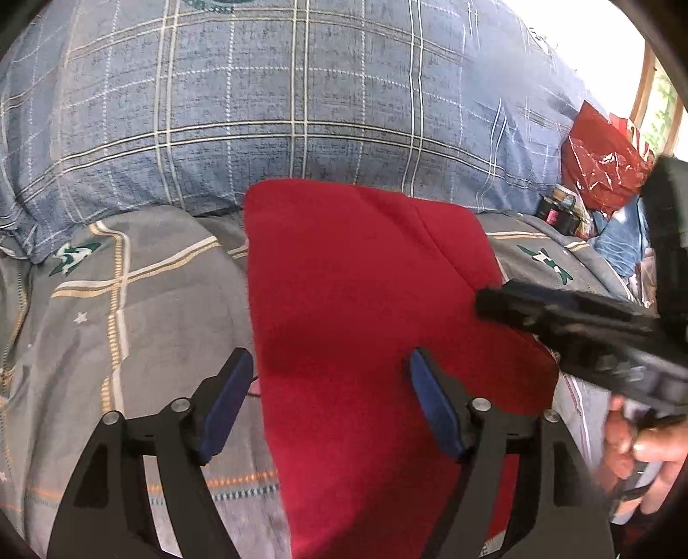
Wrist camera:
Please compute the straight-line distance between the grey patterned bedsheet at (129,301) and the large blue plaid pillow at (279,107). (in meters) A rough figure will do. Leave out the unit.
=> 0.25
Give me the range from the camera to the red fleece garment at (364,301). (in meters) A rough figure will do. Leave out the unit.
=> 0.13
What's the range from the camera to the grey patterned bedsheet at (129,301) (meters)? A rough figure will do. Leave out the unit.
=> 0.18
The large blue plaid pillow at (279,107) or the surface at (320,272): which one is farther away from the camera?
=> large blue plaid pillow at (279,107)
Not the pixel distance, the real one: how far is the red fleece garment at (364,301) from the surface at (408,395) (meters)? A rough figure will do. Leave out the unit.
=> 0.05
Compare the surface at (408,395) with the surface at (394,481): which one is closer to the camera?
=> surface at (394,481)
